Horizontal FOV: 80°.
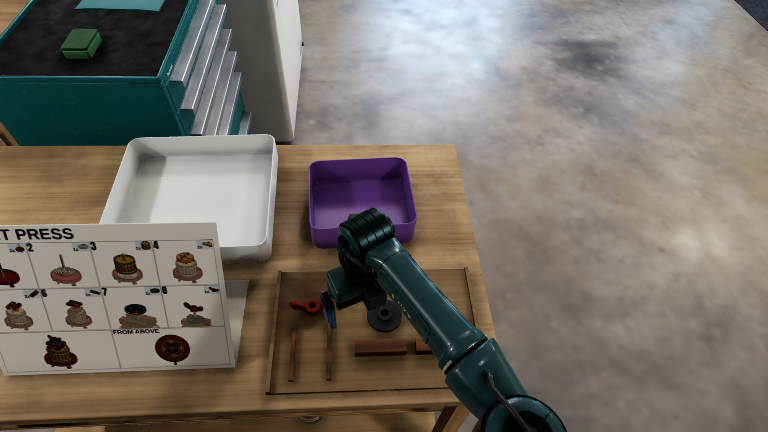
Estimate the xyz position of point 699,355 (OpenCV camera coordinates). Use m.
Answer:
(1.232, 0.545, 1.781)

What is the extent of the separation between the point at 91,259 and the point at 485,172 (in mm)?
1894

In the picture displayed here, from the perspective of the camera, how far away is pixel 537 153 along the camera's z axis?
2445mm

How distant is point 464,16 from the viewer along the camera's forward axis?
329.7 cm

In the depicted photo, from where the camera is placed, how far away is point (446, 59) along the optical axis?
2951mm

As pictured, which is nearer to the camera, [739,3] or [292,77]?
[292,77]

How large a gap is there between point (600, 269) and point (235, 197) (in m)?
1.610

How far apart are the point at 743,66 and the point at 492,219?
233.6 cm

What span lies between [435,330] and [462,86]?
248.7cm

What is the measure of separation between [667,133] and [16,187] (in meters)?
2.945

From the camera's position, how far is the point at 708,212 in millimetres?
2241

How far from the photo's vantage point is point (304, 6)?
3283 millimetres

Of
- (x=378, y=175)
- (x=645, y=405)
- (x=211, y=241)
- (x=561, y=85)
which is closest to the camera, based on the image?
(x=211, y=241)

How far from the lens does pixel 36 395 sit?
2.721ft

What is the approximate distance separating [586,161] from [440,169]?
4.993 ft

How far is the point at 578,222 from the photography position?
2165 millimetres

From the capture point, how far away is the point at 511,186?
7.509 ft

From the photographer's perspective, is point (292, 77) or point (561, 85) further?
point (561, 85)

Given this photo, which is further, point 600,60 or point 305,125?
point 600,60

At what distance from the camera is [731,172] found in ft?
7.946

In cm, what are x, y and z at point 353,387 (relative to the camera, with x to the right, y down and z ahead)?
(-5.7, 32.1, 85.5)

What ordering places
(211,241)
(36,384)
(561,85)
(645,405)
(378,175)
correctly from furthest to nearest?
(561,85) → (645,405) → (378,175) → (36,384) → (211,241)

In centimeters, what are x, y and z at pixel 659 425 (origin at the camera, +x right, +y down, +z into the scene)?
(97.5, 74.1, 161.3)
